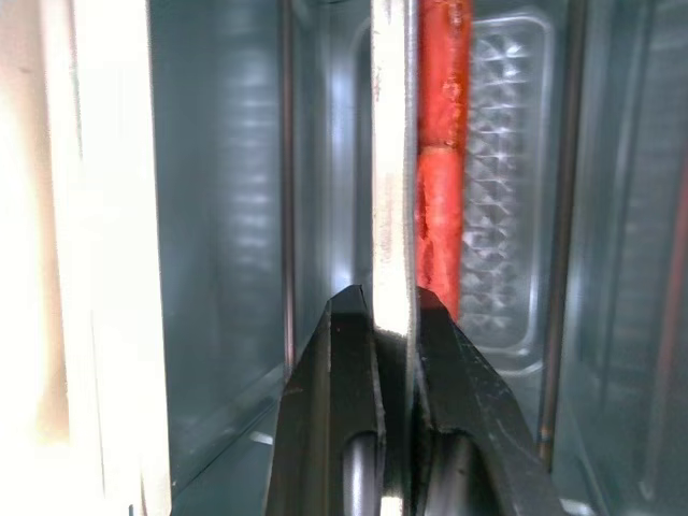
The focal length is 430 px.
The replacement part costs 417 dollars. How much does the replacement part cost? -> 417 dollars
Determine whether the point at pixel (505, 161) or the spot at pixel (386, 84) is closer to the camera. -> The spot at pixel (386, 84).
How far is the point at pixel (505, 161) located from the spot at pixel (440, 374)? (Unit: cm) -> 27.0 centimetres.
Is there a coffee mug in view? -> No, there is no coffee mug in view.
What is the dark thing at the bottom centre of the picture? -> It looks like the black jaws of the gripper.
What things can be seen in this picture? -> A dark gripper, a pale metallic strip, reddish-orange pieces, a clear textured plastic tray, thin dark rods and a bright white edge on the left.
